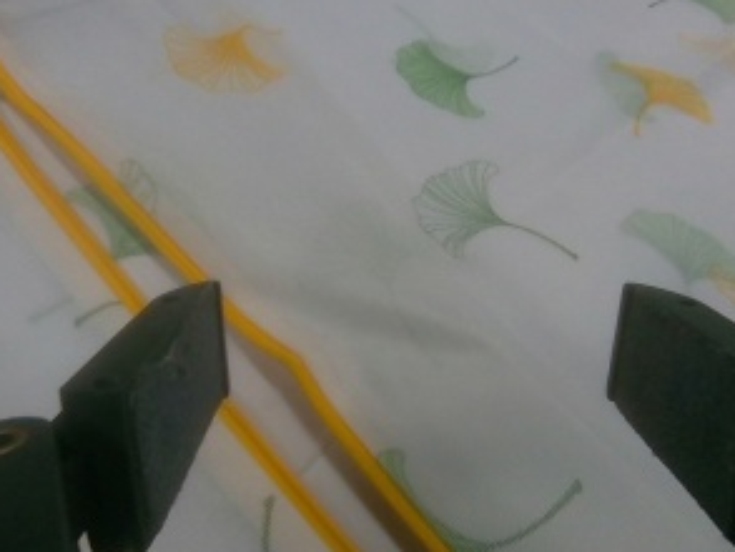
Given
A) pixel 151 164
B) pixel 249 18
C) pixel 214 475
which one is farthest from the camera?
pixel 249 18

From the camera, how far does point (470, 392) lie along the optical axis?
16.2cm

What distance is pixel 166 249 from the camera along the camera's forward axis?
0.175m

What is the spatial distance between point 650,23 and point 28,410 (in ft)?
1.166

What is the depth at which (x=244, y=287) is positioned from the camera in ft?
0.566

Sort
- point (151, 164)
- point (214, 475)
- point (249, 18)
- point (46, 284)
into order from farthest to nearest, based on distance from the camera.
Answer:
point (249, 18), point (151, 164), point (46, 284), point (214, 475)

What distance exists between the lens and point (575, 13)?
0.307 m

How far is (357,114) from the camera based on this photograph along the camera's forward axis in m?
0.228

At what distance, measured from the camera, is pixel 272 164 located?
20.5 centimetres

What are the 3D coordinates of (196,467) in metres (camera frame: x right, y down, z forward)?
(-0.044, 0.049, 0.140)

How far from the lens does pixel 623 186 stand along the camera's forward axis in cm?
23.0

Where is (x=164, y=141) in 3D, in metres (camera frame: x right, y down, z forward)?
(-0.076, -0.050, 0.202)

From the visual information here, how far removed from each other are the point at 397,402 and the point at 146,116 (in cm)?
14.4

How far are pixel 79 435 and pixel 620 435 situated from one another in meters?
0.150

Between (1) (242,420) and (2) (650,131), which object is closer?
(1) (242,420)

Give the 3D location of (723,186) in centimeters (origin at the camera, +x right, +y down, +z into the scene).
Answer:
(15.9, -4.0, 24.1)

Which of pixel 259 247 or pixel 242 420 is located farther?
pixel 259 247

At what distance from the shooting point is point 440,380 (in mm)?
163

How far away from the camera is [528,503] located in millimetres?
145

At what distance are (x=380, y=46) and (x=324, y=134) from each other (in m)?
0.070

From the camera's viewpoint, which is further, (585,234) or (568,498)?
(585,234)

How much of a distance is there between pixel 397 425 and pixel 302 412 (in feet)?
0.088

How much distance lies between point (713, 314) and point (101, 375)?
88mm
